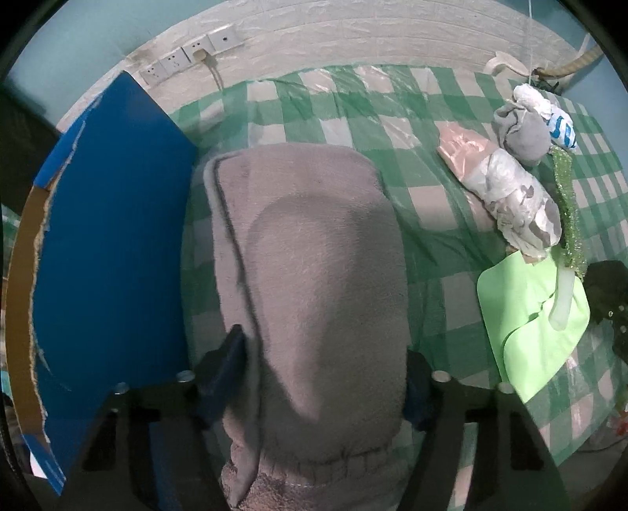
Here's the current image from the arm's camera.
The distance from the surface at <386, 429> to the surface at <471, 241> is 13cm.
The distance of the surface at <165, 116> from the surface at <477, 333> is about 29cm.
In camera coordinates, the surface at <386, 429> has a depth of 7cm.
